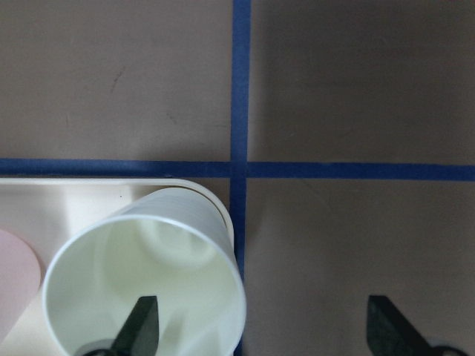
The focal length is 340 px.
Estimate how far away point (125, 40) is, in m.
0.19
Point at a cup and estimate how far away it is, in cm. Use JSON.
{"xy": [164, 248], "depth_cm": 21.3}
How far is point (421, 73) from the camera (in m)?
0.19
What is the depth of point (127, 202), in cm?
20.5
